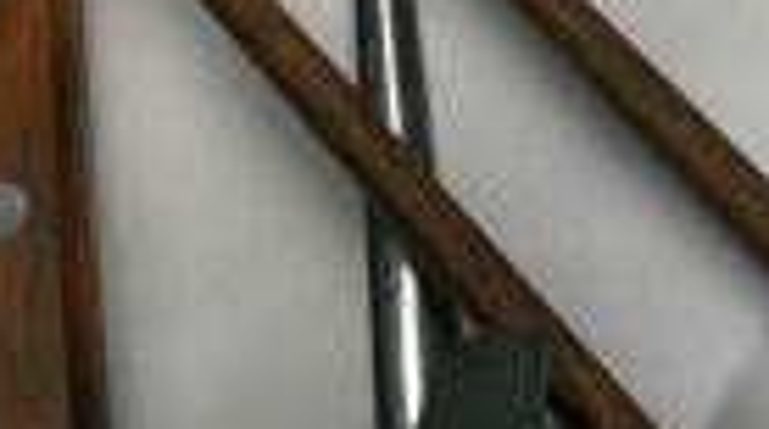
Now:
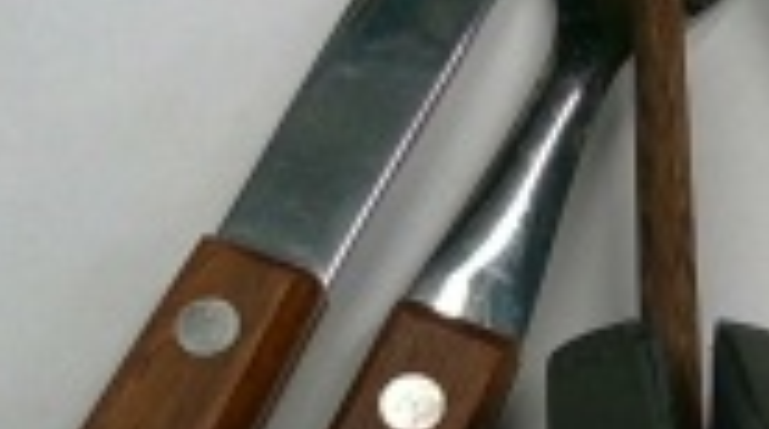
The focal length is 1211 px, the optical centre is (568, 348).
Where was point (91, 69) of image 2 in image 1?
out of view
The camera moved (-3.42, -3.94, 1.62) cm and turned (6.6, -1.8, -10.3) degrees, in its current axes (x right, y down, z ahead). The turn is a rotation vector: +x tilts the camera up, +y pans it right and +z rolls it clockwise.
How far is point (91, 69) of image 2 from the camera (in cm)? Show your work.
In image 1: out of view, so can't triangulate
Estimated depth ≈ 13.4 cm
